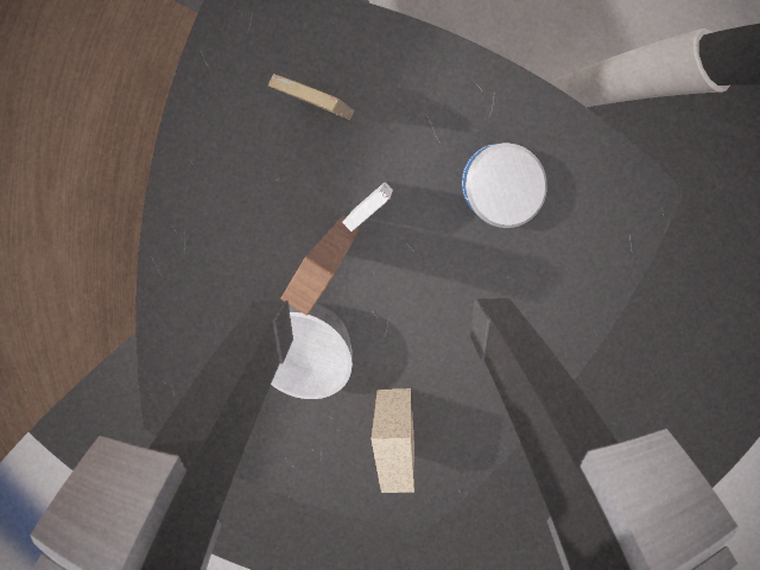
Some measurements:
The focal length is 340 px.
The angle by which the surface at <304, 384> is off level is 79 degrees.
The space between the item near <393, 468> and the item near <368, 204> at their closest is 9 inches.
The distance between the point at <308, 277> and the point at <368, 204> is 4 inches.
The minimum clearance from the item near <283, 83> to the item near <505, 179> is 5 inches.
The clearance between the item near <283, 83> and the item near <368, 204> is 3 inches.
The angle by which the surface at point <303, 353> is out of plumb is 90 degrees.
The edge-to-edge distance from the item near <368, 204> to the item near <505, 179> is 3 inches.
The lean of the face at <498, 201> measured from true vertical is 90 degrees.
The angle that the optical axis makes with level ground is 67 degrees.
